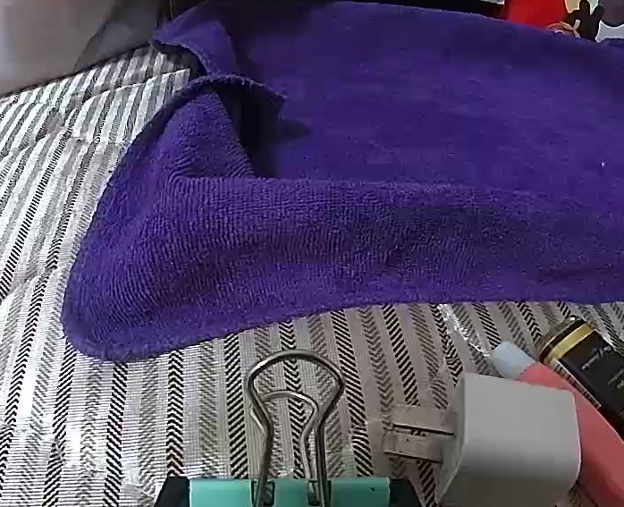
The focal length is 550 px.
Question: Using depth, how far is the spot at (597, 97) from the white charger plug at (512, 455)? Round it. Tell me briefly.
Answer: Somewhere around 0.29 meters.

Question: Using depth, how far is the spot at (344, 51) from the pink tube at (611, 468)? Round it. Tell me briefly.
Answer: Somewhere around 0.25 meters.

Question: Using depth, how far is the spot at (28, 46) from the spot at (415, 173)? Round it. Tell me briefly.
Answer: Somewhere around 0.22 meters.

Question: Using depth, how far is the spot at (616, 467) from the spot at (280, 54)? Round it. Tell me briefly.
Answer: Somewhere around 0.25 meters.

